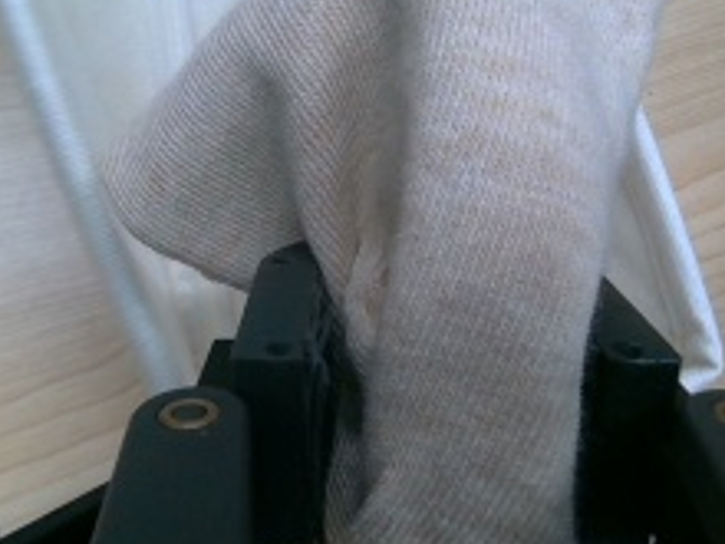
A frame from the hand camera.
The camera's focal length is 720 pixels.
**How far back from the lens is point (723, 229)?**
28.0 centimeters

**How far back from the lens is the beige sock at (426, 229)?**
8.0 centimeters

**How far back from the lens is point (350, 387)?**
9.3 centimeters

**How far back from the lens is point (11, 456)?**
19.8 centimeters

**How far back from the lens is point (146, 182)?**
11.9 centimeters

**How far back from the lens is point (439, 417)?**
8.0 centimeters

